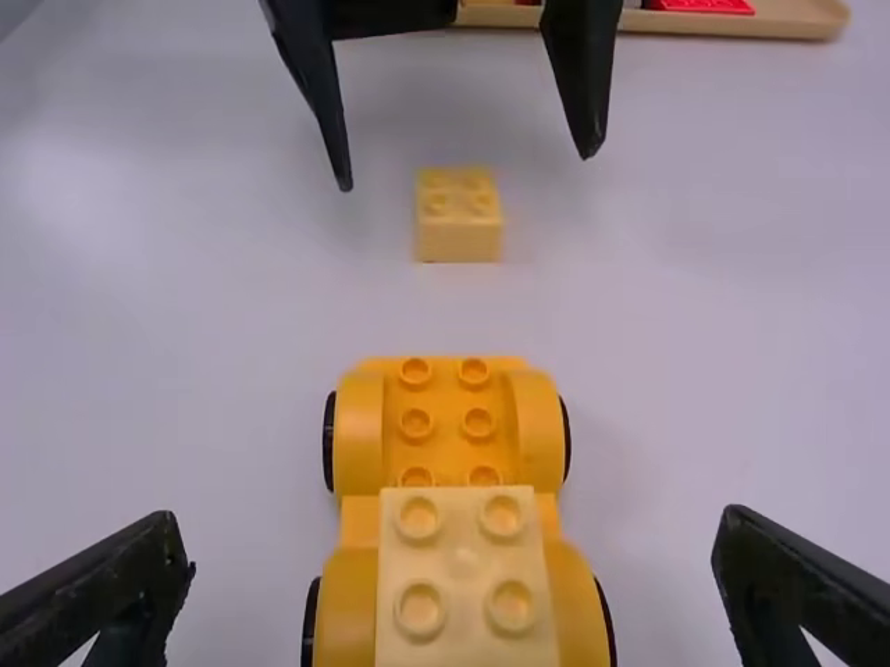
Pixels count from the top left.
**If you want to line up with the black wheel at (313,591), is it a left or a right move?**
Left.

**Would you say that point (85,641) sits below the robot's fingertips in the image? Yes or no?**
Yes.

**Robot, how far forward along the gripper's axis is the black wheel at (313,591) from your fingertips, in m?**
0.006 m.

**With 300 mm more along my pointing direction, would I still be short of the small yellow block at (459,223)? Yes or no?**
No.

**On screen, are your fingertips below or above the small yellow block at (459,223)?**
Below.

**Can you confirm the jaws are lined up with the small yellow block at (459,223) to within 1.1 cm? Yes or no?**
No.

